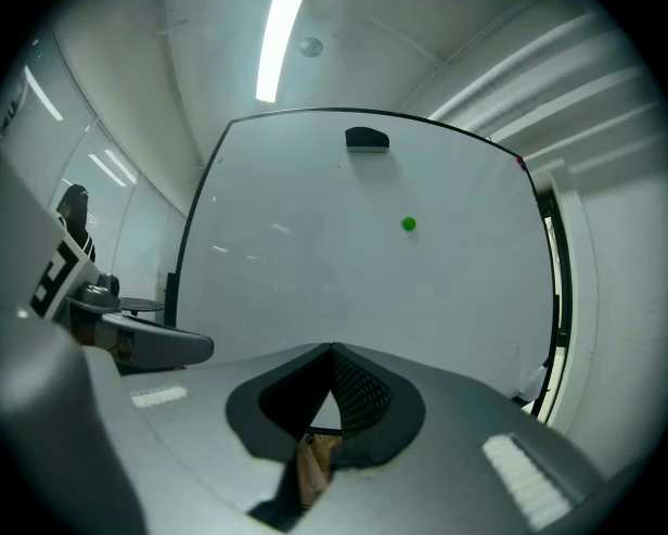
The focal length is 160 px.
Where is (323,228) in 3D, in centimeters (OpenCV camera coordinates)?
(-2.2, -8.5, 35.0)

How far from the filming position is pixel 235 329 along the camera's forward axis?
0.32m

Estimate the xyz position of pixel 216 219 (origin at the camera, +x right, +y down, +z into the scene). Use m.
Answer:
(-0.309, -0.125, 0.366)

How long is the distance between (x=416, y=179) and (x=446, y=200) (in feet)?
0.30

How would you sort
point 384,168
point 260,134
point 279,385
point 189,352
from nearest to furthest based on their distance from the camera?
1. point 279,385
2. point 189,352
3. point 384,168
4. point 260,134

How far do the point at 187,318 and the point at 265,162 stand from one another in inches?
18.43

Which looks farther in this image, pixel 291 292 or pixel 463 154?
pixel 463 154

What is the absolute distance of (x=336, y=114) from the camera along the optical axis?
0.41 m

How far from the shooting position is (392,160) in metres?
0.37

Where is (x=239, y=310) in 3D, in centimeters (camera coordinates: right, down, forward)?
(-21.0, 9.7, 32.7)

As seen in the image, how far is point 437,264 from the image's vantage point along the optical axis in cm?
32.9

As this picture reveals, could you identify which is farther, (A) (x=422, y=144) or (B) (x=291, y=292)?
(A) (x=422, y=144)

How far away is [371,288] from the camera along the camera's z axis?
0.33 m

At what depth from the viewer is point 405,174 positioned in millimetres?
366

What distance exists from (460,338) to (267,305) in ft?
1.42

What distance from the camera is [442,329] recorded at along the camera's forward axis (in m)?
0.31

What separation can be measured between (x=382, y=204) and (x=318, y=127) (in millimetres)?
324

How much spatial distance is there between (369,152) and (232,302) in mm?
506

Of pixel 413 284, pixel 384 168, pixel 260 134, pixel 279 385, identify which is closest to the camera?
pixel 279 385

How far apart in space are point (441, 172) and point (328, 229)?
36.0cm

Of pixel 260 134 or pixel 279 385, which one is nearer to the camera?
pixel 279 385

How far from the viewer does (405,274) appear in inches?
12.94

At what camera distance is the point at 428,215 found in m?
0.35
